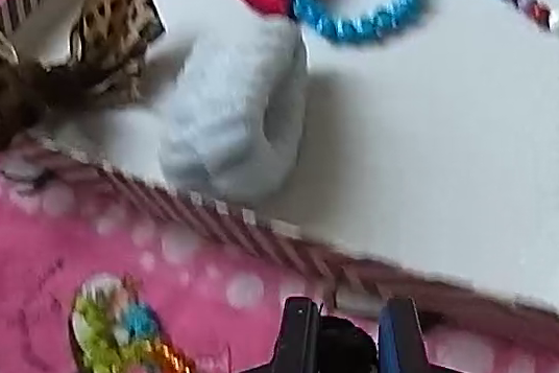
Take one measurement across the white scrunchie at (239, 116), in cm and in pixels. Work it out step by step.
Physical size ≈ 5.7 cm
Edges: (164, 101), (305, 116)
Apparent size = √((305 − 164)² + (116 − 101)²) = 142 px
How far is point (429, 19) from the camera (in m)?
0.295
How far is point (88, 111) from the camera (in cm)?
31.0
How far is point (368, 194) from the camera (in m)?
0.247
